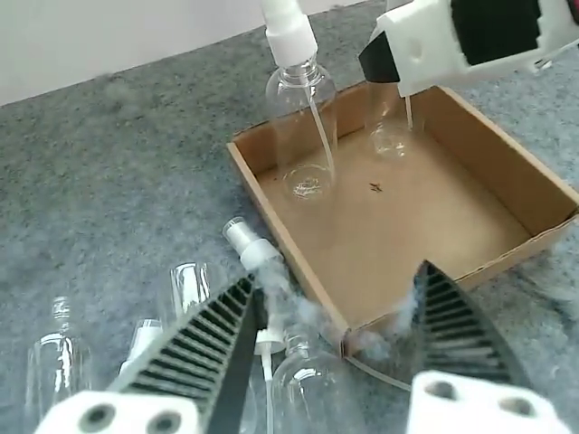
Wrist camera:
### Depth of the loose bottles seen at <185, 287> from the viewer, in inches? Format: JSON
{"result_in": 10.3}

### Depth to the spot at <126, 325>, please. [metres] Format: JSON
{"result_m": 0.251}

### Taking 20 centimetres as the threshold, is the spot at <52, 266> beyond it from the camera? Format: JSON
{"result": true}

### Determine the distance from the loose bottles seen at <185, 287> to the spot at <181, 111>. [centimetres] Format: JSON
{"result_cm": 17.1}

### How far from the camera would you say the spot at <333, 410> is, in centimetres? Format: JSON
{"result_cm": 21.4}

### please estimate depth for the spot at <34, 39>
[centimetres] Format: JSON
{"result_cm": 36.0}

